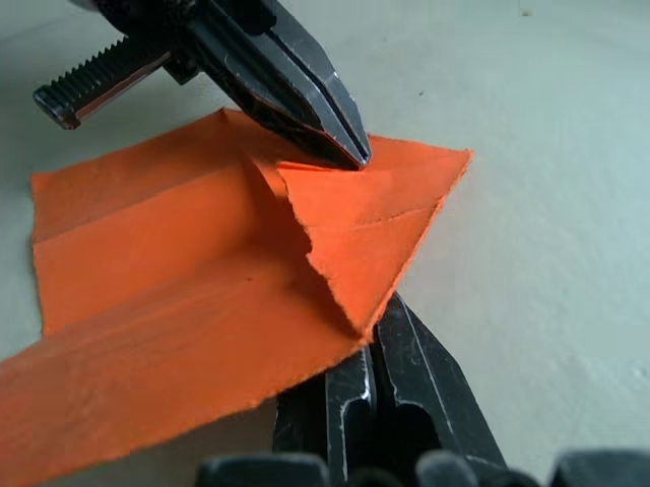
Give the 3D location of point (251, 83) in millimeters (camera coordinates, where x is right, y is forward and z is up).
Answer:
(-24, 127, 50)

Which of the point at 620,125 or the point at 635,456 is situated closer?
the point at 635,456

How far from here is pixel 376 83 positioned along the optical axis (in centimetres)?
17.3

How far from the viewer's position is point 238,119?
0.163m

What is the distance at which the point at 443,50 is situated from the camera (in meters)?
0.184

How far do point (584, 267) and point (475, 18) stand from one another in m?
0.143

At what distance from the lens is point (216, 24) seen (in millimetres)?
126

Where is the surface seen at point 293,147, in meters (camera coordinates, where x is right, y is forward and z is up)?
(-0.012, 0.146, 0.034)

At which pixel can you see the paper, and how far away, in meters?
(182, 264), 0.119 meters

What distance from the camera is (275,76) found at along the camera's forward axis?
0.126 metres

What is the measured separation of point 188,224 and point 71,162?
7.5 centimetres

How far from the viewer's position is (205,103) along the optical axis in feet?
0.581

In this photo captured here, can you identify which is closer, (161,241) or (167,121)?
(161,241)

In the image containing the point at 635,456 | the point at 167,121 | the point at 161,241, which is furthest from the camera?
the point at 167,121

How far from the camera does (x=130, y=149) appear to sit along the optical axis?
0.163 m

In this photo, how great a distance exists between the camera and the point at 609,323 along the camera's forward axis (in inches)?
4.07

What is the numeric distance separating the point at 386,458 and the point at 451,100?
142 millimetres

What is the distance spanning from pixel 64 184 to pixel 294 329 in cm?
13.1
